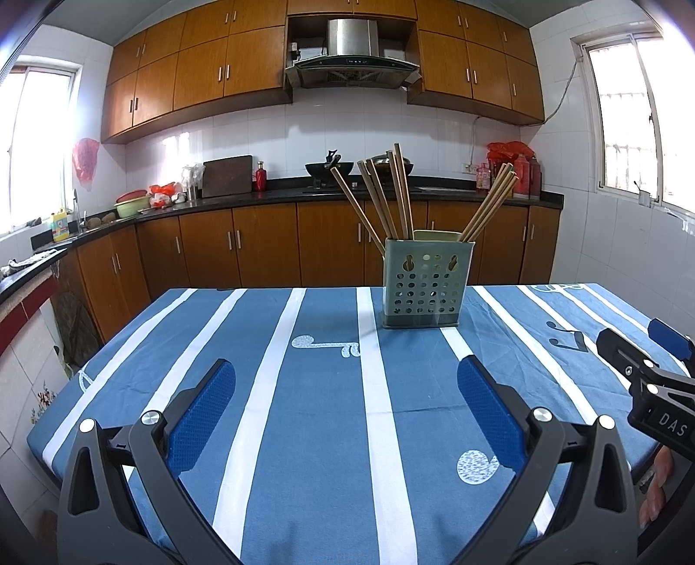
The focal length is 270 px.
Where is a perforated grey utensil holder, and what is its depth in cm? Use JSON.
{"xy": [425, 271], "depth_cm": 37.2}
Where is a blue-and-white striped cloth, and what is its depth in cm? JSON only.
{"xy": [348, 448], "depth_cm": 21.3}
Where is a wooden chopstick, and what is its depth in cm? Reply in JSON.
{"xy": [375, 179], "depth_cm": 29.7}
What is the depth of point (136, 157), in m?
1.641
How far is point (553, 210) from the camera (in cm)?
150.4
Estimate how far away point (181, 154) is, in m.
1.701
